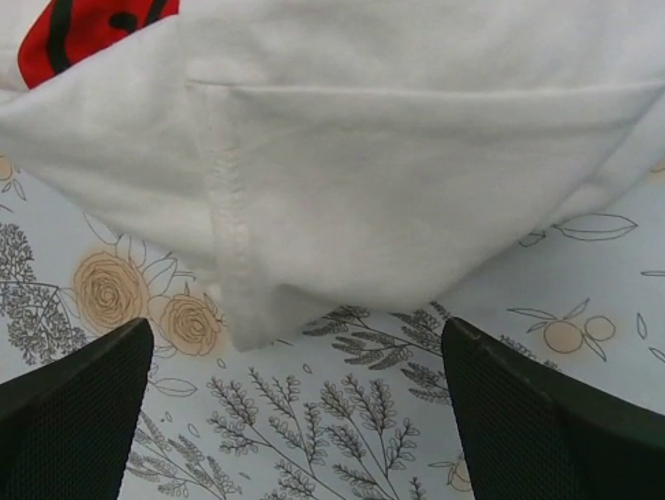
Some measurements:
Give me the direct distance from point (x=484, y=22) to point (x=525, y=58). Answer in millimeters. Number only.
12
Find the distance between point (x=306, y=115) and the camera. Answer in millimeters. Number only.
138
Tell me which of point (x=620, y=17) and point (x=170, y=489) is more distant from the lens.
point (x=170, y=489)
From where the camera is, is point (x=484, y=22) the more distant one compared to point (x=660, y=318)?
No.
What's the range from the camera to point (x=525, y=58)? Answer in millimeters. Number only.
119
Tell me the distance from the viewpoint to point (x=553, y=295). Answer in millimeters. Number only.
174
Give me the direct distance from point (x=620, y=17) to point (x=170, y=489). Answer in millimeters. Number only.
241
